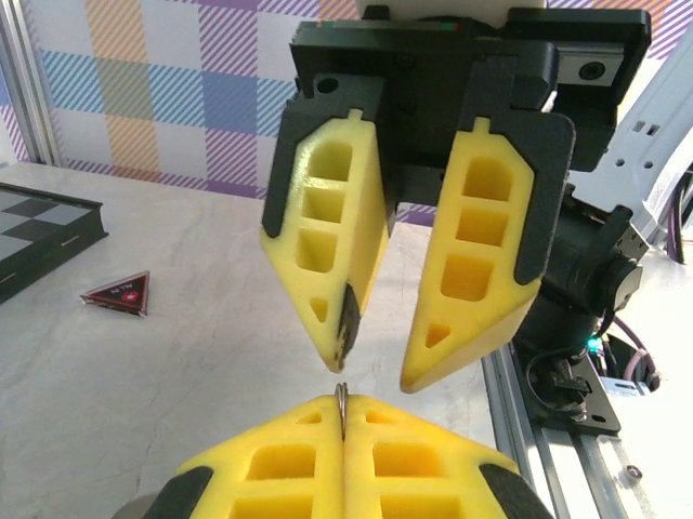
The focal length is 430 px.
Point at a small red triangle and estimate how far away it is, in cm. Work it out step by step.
Pixel: (126, 294)
Edges: (91, 290), (148, 294)
Span in pixels = √((148 - 91)² + (294 - 290)²) = 57 px
Real span ≈ 5.2 cm
Depth = focal length × real span / span in pixels = 430 × 5.2 / 57 = 39.2 cm
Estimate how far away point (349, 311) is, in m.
0.109
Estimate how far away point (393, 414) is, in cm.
8.1
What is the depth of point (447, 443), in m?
0.070
